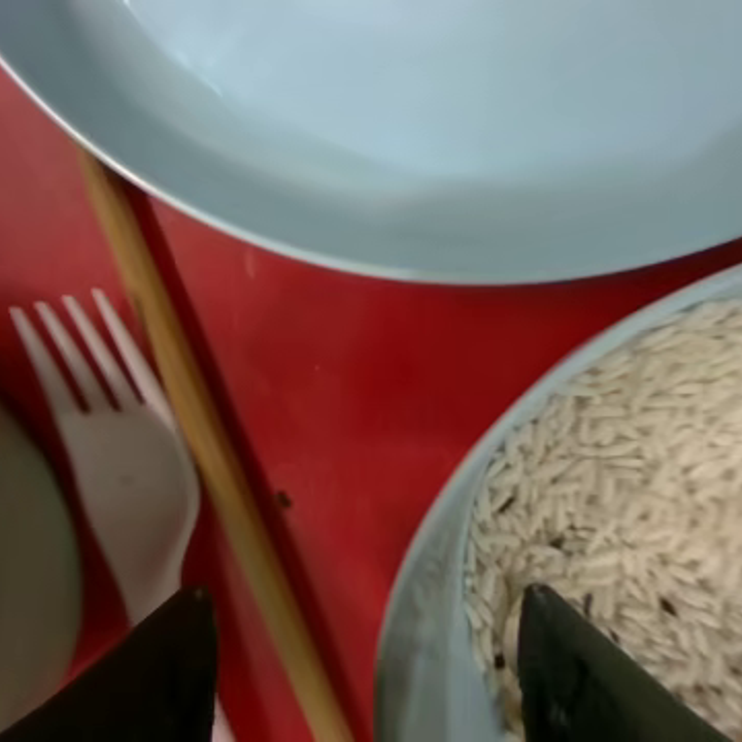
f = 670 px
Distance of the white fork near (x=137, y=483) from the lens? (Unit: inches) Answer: Around 5.3 inches
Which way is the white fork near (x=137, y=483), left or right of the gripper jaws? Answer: Left
